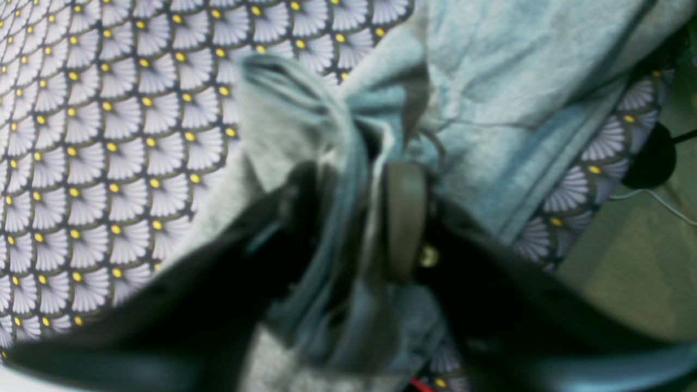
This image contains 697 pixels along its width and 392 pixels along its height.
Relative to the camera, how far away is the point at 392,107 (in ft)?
0.48

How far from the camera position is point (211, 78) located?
19.4cm

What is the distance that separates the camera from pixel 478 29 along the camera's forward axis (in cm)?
15.2

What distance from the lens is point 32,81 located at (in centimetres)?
19.6

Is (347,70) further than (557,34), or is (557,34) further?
(347,70)

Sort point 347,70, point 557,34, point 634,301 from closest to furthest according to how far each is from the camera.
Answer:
point 557,34, point 347,70, point 634,301

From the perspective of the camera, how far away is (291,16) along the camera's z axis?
0.20 meters

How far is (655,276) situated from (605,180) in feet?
2.98

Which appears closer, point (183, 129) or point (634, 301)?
point (183, 129)

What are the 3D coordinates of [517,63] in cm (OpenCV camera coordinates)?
(8.5, -7.0, 15.3)

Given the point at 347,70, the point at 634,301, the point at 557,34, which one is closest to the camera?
the point at 557,34

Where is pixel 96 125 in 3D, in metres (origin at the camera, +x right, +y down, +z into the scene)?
(-0.171, -0.049, 0.194)

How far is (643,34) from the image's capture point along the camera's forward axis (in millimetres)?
155

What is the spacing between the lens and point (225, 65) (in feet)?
0.64

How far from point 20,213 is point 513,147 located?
0.31m

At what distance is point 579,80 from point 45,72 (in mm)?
329

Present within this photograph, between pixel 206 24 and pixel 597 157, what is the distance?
259mm

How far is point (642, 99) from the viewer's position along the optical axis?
17.0 cm

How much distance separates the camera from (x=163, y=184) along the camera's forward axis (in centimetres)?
19.3

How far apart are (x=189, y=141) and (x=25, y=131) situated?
11.4cm

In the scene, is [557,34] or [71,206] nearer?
[557,34]

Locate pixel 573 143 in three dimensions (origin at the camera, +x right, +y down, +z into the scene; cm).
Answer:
(12.4, -3.2, 16.6)

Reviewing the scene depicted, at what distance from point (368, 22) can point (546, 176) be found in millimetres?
145
